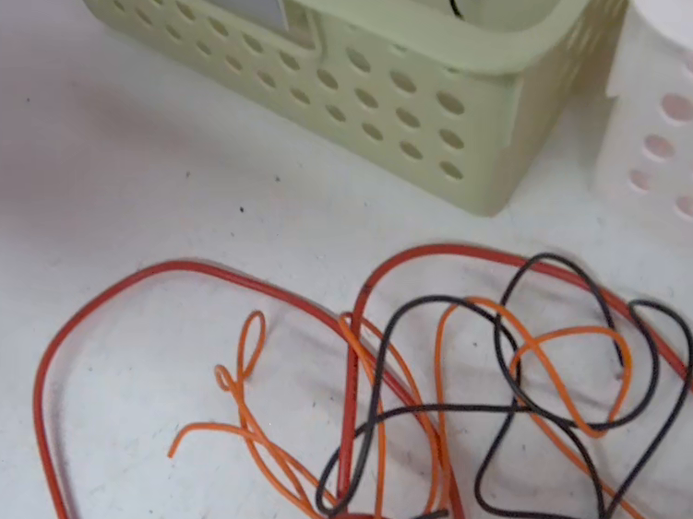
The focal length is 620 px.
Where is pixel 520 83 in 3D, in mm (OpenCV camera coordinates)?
(39, -36, 149)

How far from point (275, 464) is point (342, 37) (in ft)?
0.389

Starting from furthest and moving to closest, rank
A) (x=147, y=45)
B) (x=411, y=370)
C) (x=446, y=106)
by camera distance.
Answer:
(x=147, y=45)
(x=411, y=370)
(x=446, y=106)

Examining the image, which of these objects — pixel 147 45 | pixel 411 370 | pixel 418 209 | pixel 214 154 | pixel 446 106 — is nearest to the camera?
pixel 446 106

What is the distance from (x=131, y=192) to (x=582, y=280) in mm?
166

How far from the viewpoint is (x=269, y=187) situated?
23.6cm

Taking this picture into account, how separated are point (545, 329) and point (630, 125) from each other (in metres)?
0.059

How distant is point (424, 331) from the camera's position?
0.203 metres

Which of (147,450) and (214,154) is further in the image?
(214,154)

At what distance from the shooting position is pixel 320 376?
201 millimetres

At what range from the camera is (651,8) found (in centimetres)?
13.8

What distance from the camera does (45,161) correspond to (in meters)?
0.257

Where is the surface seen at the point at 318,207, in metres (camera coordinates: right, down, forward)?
(-0.011, -0.016, 0.229)

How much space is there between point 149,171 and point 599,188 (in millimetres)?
163

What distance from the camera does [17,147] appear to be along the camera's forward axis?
0.861 ft

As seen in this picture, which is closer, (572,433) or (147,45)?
(572,433)

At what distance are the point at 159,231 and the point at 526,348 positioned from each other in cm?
13.8

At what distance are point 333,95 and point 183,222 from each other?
0.238 ft

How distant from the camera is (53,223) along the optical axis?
0.799 ft

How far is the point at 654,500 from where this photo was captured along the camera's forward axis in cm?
17.2

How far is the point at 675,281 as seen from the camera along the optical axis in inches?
7.81

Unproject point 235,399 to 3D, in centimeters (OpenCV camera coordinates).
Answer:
(-3.8, 4.5, 20.2)

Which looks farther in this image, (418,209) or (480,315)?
(418,209)
